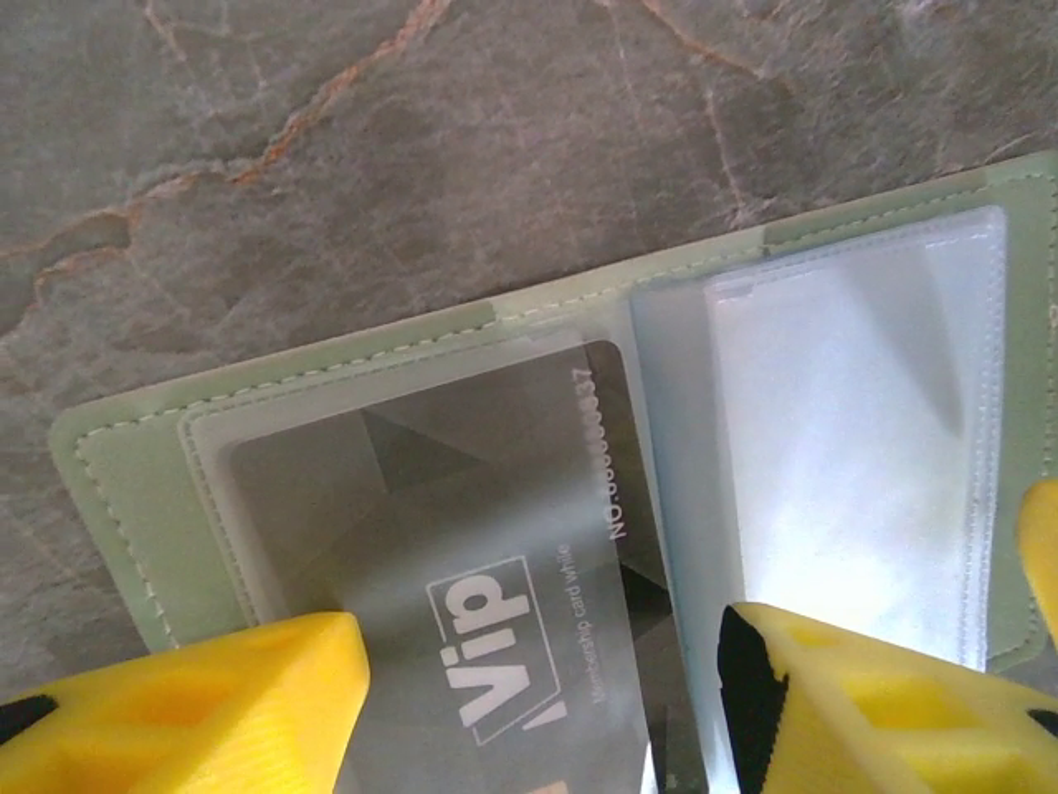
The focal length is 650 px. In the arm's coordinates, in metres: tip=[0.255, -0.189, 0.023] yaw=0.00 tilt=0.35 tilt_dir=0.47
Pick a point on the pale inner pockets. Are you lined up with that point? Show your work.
Pale inner pockets: pixel (860, 447)
Where the gripper would land: (519, 620)
Offset right in the image ≈ 0.056 m
Offset up in the image ≈ 0.021 m
Image right, in the arm's axes = (cos(yaw), sin(yaw)) = (cos(0.00), sin(0.00)) = (1.000, 0.000)
Image up, in the arm's axes = (-sin(yaw), cos(yaw)) = (0.000, 1.000)
Move = offset right × image right + offset up × image up = 0.056 × (1.000, 0.000) + 0.021 × (0.000, 1.000) = (0.056, 0.021) m
New position = tip + move = (0.255, -0.189) + (0.056, 0.021) = (0.311, -0.168) m
Length of the move = √(0.056² + 0.021²) = 0.060 m
Lined up (within 0.02 m)? 0.060 ≥ 0.02, so no
